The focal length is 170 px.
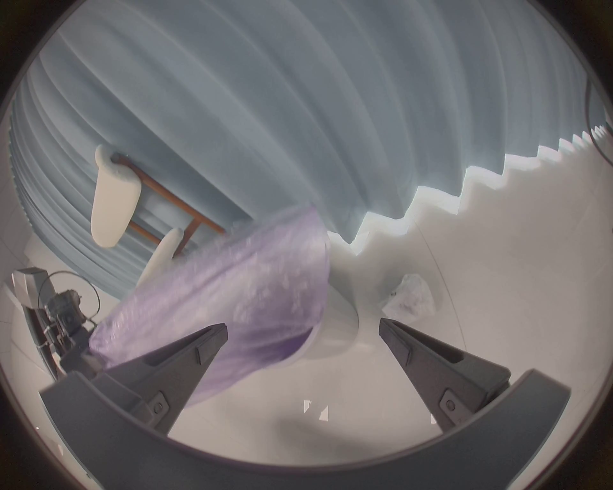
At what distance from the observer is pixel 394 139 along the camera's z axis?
30.3 centimetres

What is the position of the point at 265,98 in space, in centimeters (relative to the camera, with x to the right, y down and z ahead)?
(-7.7, -27.9, 24.4)

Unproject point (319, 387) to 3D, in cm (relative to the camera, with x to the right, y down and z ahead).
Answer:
(3.7, 37.3, 34.9)

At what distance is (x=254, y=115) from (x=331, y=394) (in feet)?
2.074

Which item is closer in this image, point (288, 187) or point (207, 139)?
point (207, 139)

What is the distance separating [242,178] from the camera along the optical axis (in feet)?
1.370

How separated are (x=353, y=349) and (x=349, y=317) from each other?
101mm

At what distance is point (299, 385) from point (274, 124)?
0.637 metres

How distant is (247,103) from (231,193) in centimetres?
24.0

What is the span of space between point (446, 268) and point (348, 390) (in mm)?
384

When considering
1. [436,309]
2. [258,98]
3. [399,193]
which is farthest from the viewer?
[399,193]

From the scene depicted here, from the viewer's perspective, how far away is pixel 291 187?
19.69 inches

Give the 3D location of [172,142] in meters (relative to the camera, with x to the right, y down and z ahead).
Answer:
(-0.318, -0.245, 0.286)

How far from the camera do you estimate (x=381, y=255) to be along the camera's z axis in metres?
0.470

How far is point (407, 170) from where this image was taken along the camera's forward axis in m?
0.377

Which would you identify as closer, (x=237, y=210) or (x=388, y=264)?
(x=388, y=264)

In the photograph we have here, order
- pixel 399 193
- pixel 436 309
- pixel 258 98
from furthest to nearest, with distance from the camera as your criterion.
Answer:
pixel 399 193 > pixel 436 309 > pixel 258 98

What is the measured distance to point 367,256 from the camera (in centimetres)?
49.8

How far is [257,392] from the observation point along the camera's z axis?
16.50 inches

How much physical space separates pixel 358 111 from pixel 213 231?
628 mm

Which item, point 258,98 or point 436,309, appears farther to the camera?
point 436,309

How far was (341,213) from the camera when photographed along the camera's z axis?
17.68 inches

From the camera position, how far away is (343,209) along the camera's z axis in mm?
448
